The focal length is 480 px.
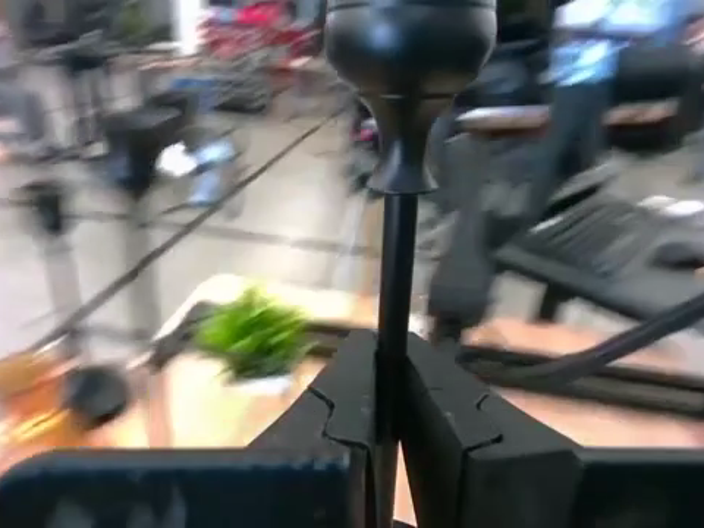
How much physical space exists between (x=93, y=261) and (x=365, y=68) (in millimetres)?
2763

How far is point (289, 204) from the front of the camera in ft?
11.219

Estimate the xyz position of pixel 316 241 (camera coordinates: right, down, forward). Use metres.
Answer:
(-0.222, -0.138, 2.912)

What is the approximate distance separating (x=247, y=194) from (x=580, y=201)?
2764mm

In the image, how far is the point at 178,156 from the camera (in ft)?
10.289

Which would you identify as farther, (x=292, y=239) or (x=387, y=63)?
(x=292, y=239)

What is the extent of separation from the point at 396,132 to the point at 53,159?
442.5 centimetres

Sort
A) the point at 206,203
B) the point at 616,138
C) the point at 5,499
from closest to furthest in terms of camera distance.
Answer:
1. the point at 5,499
2. the point at 616,138
3. the point at 206,203

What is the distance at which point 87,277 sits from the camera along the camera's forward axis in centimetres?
233.8

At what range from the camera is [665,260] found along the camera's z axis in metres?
0.876

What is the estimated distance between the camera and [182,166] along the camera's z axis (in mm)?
3132

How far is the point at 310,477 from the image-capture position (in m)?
0.035

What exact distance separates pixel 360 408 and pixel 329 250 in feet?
9.058

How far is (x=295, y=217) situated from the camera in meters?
3.209

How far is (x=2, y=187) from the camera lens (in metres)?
3.229

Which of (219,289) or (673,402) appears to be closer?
(673,402)

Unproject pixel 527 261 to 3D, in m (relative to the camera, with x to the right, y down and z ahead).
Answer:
(0.307, -0.004, 0.841)
